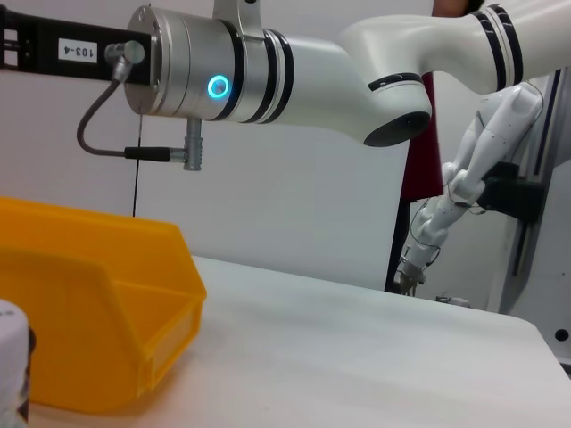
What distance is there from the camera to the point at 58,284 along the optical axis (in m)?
0.37

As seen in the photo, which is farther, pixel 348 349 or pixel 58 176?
pixel 58 176

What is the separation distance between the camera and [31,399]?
39.9cm

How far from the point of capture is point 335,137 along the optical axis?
0.78 m

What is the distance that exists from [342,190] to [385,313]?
0.20 metres

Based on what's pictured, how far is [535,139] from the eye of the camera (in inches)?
73.58

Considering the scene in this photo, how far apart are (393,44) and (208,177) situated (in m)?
0.39

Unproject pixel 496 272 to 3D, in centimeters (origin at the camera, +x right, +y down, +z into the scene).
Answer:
(81.2, 21.0, 205.3)

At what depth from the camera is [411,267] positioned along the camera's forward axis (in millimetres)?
1973

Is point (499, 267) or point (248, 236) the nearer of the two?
point (248, 236)

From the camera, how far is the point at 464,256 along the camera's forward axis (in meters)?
2.40

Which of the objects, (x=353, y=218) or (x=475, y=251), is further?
(x=475, y=251)

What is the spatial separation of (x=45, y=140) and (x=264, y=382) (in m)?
0.56

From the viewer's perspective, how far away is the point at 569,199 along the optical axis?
1.83 m

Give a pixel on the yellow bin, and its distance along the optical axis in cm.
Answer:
(90, 312), 37.2 cm

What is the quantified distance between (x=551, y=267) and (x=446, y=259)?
58.2cm

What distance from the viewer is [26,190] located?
86.0cm

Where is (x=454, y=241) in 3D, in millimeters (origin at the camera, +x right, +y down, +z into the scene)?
(770, 109, 2405)
